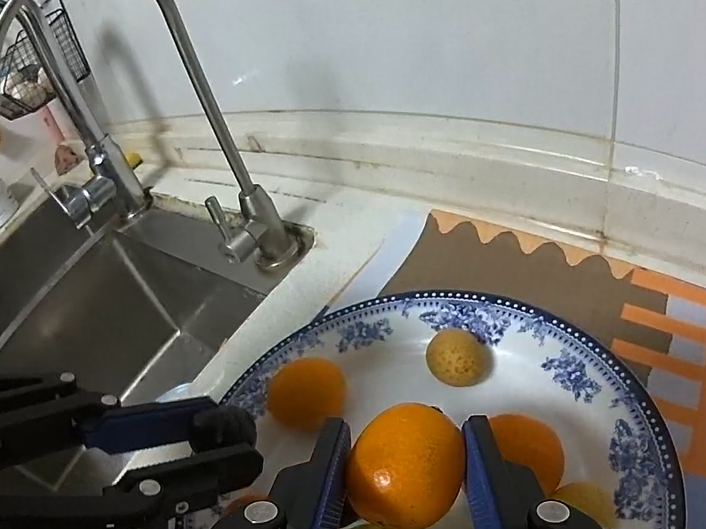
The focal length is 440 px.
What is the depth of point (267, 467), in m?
0.188
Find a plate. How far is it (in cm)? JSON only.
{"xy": [550, 372], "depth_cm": 19.1}
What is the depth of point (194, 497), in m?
0.121
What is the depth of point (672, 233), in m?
0.220
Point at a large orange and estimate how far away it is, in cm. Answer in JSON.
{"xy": [407, 459], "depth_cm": 10.3}
